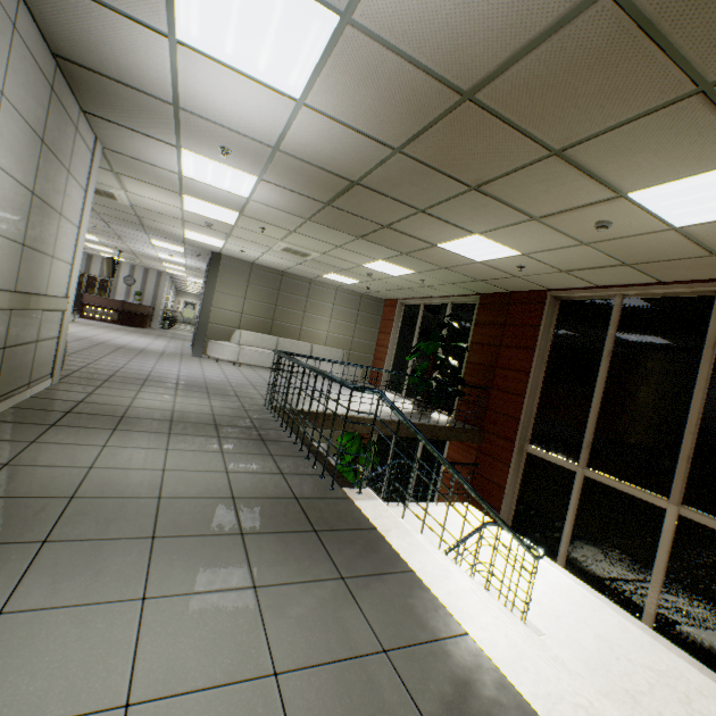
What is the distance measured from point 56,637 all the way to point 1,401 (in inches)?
126

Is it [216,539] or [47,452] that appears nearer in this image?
[216,539]

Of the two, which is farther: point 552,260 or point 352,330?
point 352,330

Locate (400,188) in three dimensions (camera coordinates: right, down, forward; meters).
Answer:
(0.51, -2.04, 4.36)

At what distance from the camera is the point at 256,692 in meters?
1.35

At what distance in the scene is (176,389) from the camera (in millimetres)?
6154

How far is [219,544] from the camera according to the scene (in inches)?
85.6

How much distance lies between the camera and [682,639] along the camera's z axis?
498 cm

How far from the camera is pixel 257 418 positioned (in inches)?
208

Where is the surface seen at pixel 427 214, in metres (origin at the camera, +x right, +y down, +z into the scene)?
(0.96, -1.98, 4.98)

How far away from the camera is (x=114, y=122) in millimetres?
4218

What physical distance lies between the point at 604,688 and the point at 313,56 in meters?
6.59

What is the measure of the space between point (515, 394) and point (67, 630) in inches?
310

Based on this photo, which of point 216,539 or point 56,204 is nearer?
point 216,539

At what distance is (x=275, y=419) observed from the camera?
215 inches

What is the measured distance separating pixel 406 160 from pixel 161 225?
768 centimetres

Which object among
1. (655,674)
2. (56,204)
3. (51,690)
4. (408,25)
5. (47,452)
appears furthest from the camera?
(655,674)

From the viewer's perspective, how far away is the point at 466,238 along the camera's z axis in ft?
18.3

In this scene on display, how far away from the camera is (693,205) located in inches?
136

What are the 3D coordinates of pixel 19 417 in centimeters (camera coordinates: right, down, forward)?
(-324, 57, 350)

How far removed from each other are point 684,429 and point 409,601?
5548 millimetres

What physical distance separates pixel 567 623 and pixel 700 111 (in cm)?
579

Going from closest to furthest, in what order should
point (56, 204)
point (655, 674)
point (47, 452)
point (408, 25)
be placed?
point (408, 25)
point (47, 452)
point (56, 204)
point (655, 674)
